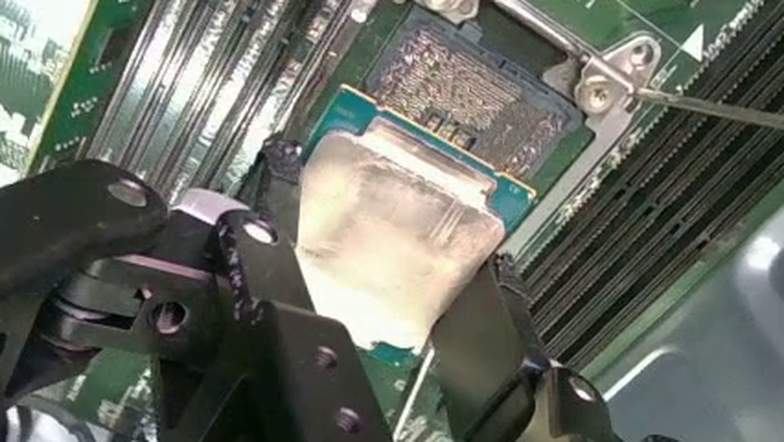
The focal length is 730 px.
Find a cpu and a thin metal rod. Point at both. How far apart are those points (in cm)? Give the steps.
Cpu: pixel (402, 232), depth ≈ 14.7 cm
Thin metal rod: pixel (777, 120), depth ≈ 13.3 cm
Difference in the image plane ≈ 7.1 cm
Depth difference = 14.7 − 13.3 = 1.4 cm
Total distance = √(difference in the image plane² + depth difference²) = √(7.1² + 1.4²) = 7.2 cm
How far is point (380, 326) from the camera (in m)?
0.16
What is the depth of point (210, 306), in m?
0.11
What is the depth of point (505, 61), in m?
0.17
